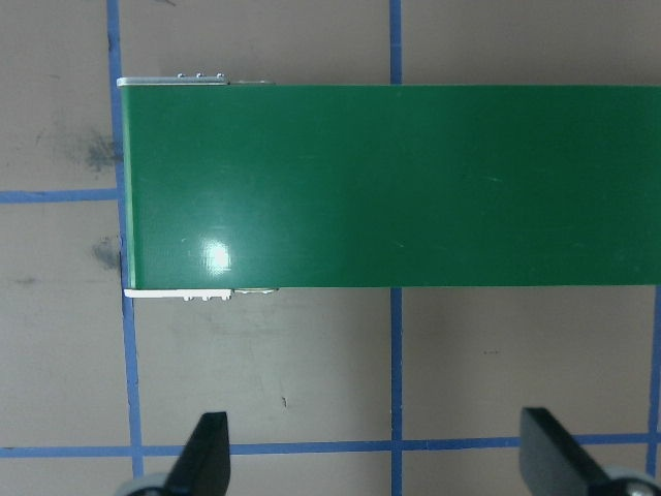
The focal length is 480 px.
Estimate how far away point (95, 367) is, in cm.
43.5
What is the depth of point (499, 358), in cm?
44.0
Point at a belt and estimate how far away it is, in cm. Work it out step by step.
Pixel: (394, 186)
Edge pixels: (390, 86), (390, 286)
Apparent span = 286 - 86 = 200 px
Physical span ~ 14.7 cm
Depth = focal length * physical span / apparent span = 480 * 14.7 / 200 = 35.3 cm
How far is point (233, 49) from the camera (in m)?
0.413
